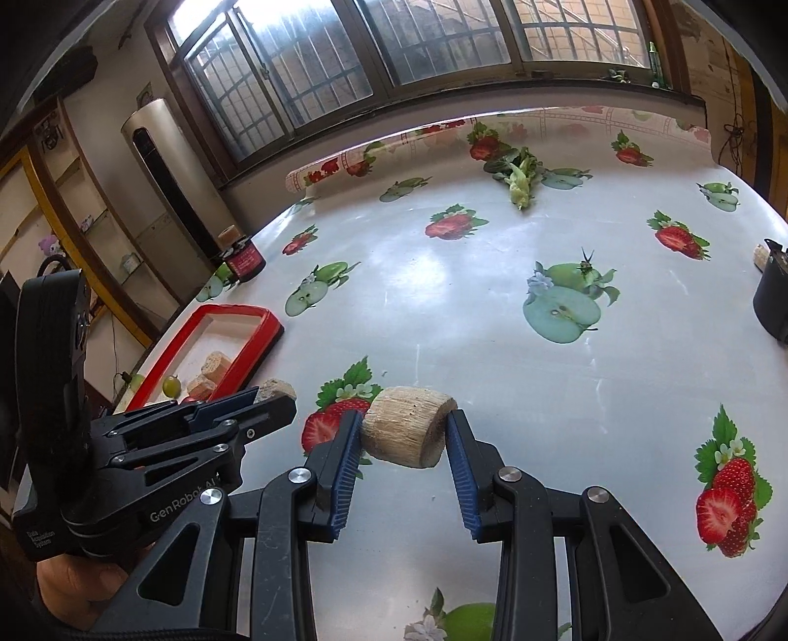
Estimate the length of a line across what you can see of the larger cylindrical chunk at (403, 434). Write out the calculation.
Physical size ~ 3.2 cm
Endpoints: (395, 463), (417, 387)
Apparent size = sqrt((417 - 395)**2 + (463 - 387)**2) = 79 px
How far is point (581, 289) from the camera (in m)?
0.209
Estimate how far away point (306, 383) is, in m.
0.242
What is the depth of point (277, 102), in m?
1.224
